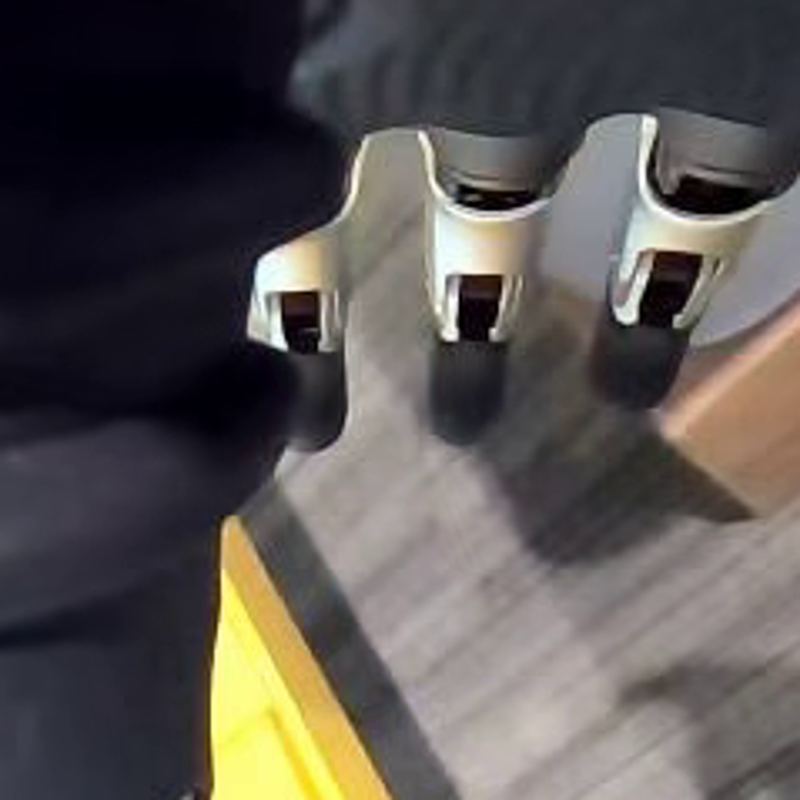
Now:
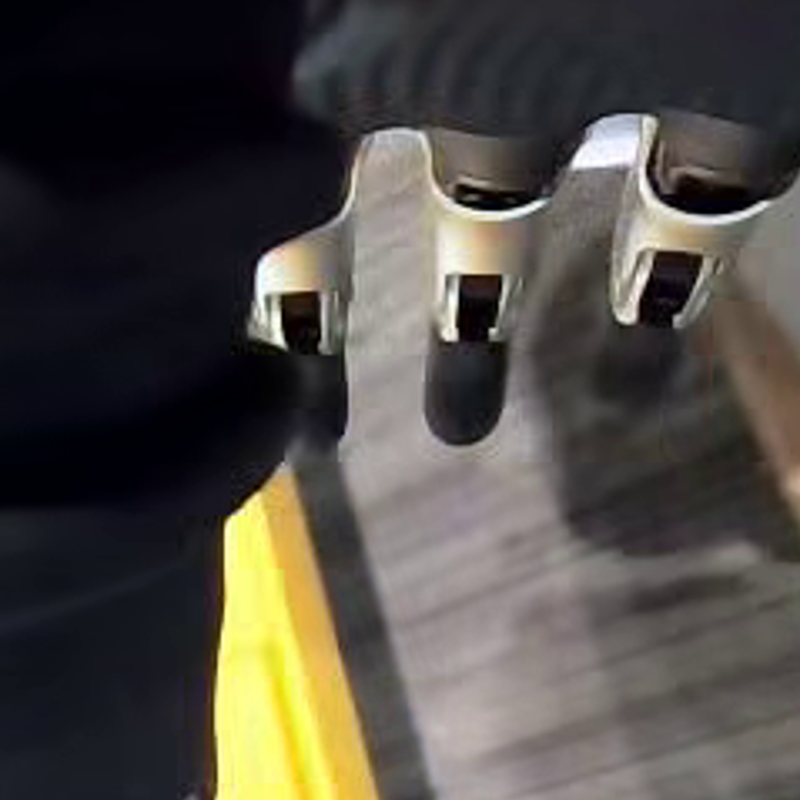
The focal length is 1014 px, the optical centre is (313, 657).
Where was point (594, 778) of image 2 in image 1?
[621, 773]
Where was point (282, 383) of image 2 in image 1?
on the gripper
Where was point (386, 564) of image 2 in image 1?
[383, 635]
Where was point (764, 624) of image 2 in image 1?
[730, 584]
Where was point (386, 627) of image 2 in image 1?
[397, 691]
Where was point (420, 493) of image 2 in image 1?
[397, 564]
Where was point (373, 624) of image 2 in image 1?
[384, 692]
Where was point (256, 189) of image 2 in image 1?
on the gripper
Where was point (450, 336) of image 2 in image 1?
on the gripper
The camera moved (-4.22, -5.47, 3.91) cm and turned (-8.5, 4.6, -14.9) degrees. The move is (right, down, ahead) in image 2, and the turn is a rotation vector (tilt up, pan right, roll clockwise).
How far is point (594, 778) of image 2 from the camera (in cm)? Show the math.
Match in image 1: (621, 773)
Lens distortion: small
Without the rotation = (621, 773) rotated by (8.5, -4.6, 14.9) degrees = (512, 685)
Disparity in y = 685 - 778 = -93 px
Pixels from centre = 685 - 657 = 28 px
Depth = (focal length × move down - pixels from centre × move ahead) / disparity = (1014 × (-5.47) - 28 × 3.91) / (-93) = (-5546.58 - 109.48) / (-93) = -5656.06 / (-93) = 60.8 cm
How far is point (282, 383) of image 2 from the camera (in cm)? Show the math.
Match in image 1: it moves with the camera, so can't triangulate
Estimated depth ≈ 6.1 cm
